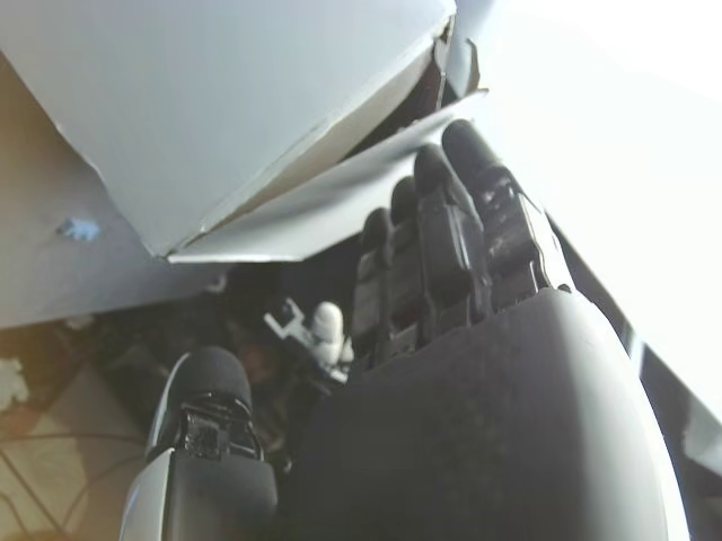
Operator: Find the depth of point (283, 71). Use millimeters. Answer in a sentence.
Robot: Point (283, 71) lies at roughly 128 millimeters from the camera.
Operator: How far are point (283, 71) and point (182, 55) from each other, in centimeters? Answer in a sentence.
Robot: The direct distance between point (283, 71) and point (182, 55) works out to 3.8 centimeters.
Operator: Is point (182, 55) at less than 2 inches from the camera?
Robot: No
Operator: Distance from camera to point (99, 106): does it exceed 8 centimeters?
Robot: Yes
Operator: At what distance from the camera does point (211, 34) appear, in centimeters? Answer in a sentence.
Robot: The camera sees point (211, 34) at a depth of 12.9 centimeters.
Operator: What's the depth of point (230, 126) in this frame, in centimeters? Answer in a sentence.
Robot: From the viewpoint of this photo, point (230, 126) is 13.1 centimeters away.
